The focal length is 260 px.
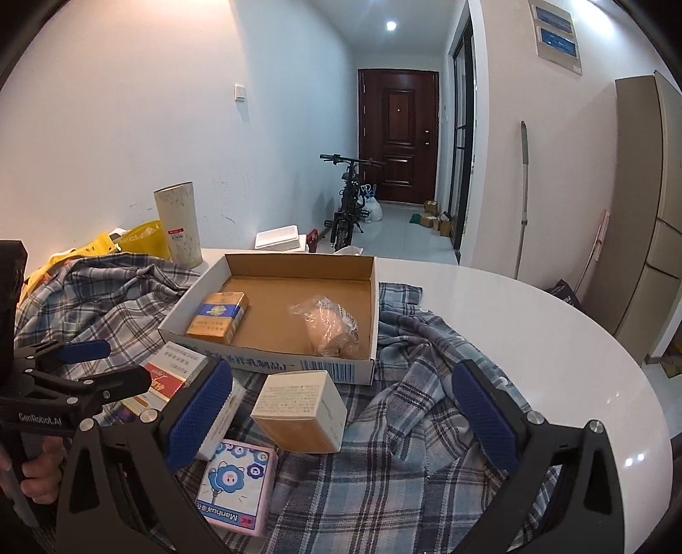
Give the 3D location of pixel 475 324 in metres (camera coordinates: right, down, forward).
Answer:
(0.181, 0.053, 0.314)

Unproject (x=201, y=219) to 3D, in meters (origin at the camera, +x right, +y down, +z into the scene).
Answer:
(-0.606, -0.285, 1.010)

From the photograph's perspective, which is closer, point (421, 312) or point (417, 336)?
point (417, 336)

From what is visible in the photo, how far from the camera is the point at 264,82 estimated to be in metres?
1.155

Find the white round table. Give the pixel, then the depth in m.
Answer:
[532, 315], 0.321 m

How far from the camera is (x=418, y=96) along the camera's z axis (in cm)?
295.3

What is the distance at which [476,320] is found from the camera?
1.053 ft

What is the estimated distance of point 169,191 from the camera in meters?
0.372

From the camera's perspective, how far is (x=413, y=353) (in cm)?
25.6

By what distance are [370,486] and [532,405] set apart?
187 millimetres

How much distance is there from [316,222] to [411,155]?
2.106 m

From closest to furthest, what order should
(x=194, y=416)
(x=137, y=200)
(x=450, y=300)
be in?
(x=194, y=416) → (x=450, y=300) → (x=137, y=200)

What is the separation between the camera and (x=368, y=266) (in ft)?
1.193

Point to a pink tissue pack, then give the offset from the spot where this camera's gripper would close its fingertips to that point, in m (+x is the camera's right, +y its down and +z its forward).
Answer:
[237,486], offset (-0.069, 0.097, -0.004)

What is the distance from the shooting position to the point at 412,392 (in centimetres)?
19.9

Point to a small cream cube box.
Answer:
(302, 409)

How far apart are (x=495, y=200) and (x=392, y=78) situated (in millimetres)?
3116

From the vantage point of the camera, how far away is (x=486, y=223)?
4.037 ft

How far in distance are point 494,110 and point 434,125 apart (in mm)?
2694

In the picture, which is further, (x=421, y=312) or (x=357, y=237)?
(x=357, y=237)
